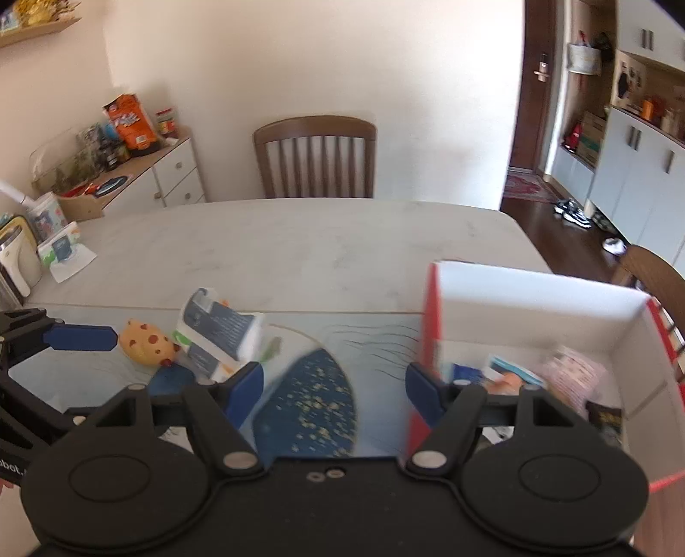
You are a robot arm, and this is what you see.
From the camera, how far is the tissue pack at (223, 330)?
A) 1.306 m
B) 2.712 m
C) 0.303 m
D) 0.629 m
C

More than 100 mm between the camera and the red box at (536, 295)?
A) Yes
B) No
A

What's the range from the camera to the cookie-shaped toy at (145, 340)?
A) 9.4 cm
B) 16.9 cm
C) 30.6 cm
C

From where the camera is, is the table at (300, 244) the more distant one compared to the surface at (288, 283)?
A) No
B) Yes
B

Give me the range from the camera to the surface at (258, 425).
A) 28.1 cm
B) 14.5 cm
A

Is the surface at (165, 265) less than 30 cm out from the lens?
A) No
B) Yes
A

